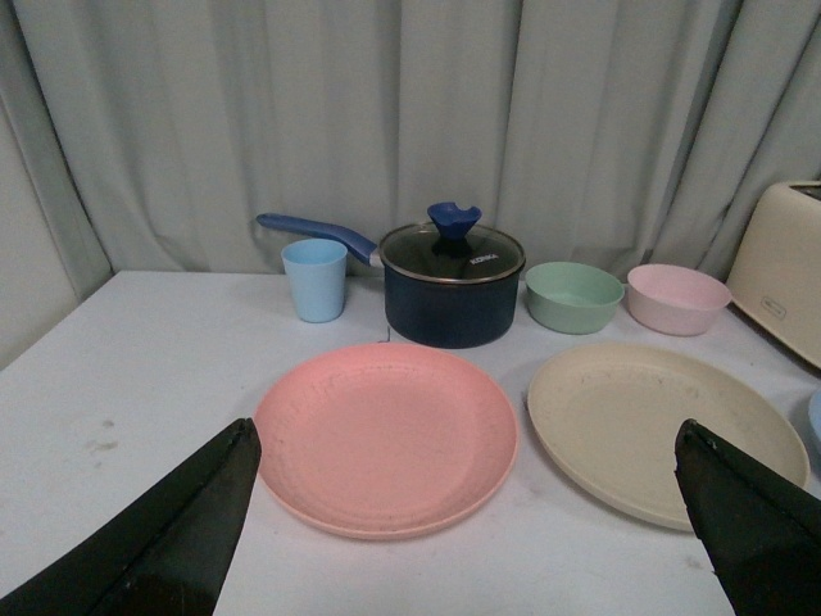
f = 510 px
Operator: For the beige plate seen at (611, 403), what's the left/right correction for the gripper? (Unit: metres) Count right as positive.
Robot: 0.19
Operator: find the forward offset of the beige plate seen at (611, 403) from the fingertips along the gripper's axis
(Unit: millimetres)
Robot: 309
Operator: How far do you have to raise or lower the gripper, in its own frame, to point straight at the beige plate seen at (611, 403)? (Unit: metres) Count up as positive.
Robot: -0.25
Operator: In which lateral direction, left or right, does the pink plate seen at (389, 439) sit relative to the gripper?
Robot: left
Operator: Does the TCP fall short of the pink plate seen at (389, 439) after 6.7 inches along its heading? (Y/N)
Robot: Y.
